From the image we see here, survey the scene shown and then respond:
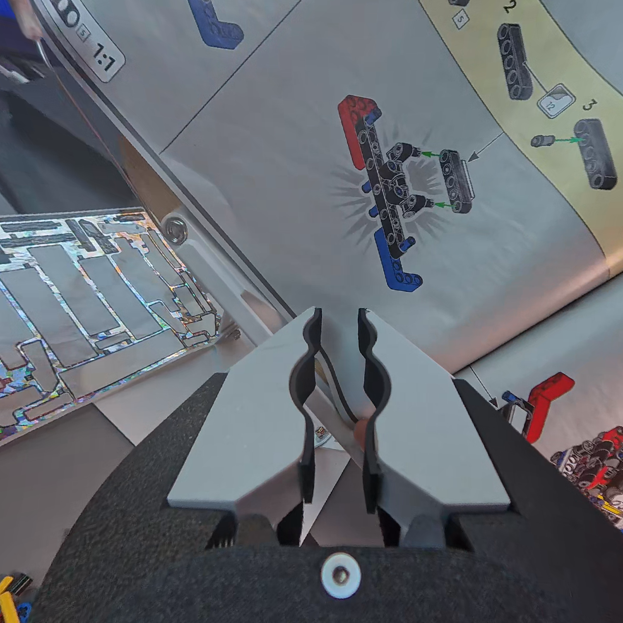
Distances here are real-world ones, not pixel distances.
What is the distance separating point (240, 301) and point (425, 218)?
0.281ft

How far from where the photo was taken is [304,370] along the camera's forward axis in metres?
0.10

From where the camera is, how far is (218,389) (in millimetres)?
91

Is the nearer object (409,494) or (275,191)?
(409,494)

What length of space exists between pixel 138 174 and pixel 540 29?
0.17 m

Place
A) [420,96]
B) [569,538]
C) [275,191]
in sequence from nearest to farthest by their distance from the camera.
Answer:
[569,538] → [420,96] → [275,191]

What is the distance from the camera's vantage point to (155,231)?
36.1 cm

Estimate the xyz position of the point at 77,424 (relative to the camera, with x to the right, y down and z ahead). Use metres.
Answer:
(-0.158, 0.079, 0.239)

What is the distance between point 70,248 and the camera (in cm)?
30.2

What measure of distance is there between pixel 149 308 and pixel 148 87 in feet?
0.64

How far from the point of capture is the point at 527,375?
121 mm

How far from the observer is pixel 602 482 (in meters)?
0.12

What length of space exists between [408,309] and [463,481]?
0.261ft

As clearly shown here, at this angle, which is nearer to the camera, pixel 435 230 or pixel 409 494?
pixel 409 494

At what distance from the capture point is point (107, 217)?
1.110 feet

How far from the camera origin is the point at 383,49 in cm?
12.9

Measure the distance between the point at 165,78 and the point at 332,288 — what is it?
109 mm

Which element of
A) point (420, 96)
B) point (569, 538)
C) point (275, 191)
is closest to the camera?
point (569, 538)

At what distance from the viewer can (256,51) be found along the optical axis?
0.469ft

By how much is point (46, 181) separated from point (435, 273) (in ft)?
1.15

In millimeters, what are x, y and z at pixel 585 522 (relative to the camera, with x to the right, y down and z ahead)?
(50, 38, 52)

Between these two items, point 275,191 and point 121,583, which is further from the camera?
point 275,191

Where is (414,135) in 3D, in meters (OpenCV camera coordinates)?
(0.040, -0.065, 0.129)
